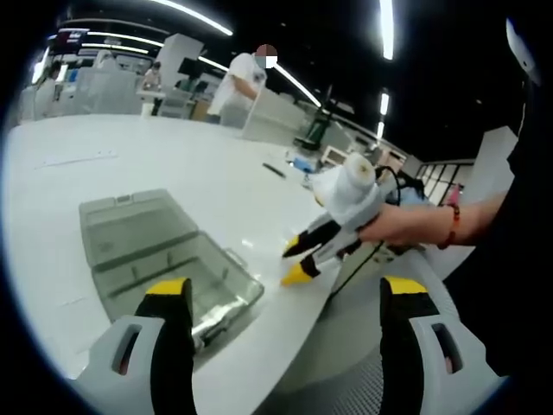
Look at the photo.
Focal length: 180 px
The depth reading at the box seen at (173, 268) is 0.198 meters.
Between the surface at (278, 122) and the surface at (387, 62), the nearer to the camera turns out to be the surface at (278, 122).
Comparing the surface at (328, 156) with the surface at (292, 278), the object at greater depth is the surface at (328, 156).
